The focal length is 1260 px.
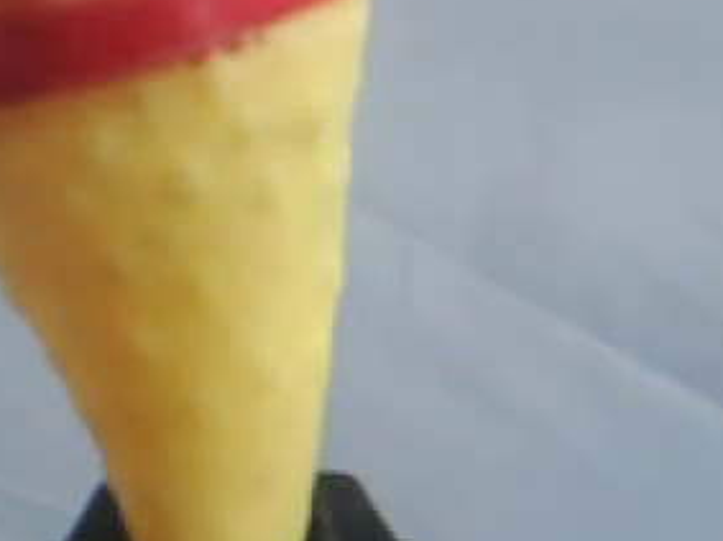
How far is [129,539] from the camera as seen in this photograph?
0.326ft

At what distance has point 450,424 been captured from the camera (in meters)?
0.504

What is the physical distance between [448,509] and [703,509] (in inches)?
3.78

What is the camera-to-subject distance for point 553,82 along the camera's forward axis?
45.3 centimetres

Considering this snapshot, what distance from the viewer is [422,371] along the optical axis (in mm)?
498

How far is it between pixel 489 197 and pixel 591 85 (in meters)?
0.054

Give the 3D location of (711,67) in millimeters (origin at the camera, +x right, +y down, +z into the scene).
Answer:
(119, -70, 447)

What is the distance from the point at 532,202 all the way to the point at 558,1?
0.073 metres

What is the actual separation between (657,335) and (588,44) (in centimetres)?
11.2

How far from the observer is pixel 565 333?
19.12 inches

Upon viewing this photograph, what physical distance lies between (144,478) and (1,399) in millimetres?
455

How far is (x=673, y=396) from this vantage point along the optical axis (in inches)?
19.26

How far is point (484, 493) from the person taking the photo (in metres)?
0.513

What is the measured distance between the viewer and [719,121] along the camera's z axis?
45.2cm

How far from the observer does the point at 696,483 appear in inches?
19.70

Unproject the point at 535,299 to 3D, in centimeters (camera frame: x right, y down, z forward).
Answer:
(6.4, 1.1, 48.3)

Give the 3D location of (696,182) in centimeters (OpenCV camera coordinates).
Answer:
(11.7, -3.1, 46.1)
